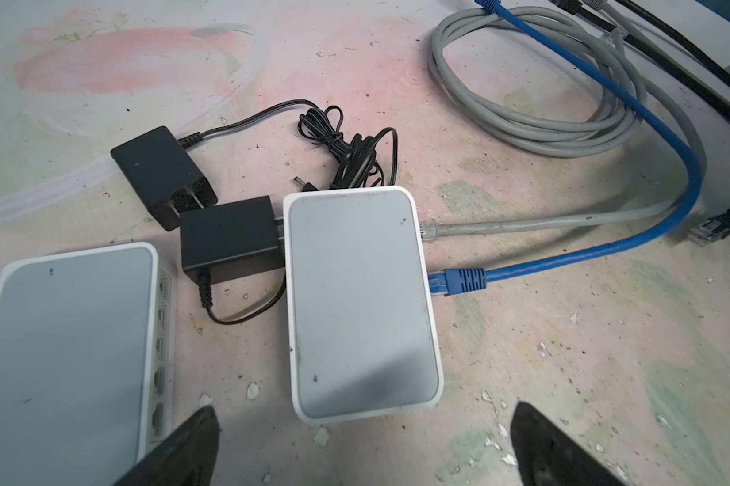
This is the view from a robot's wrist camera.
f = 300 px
**In this wrist-cam shot, is the plug seen at (171, 186) on the left or the right side of the fingers?**
left

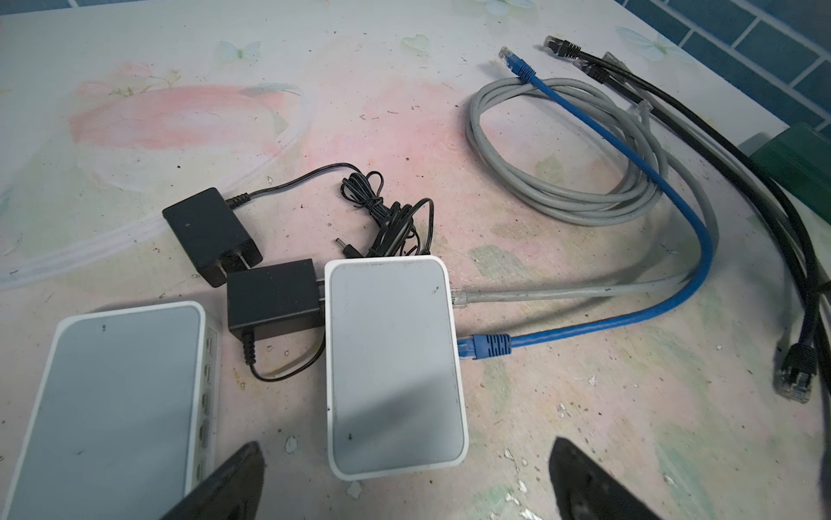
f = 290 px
**In this wrist-cam shot, is the plug seen at (214, 239) on the left or the right side of the fingers?**
left

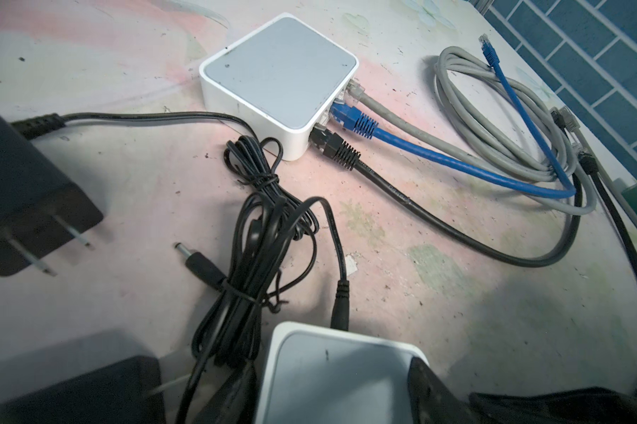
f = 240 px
**In this wrist-cam shot, is the black power adapter on the left or the right side of the fingers?**
left

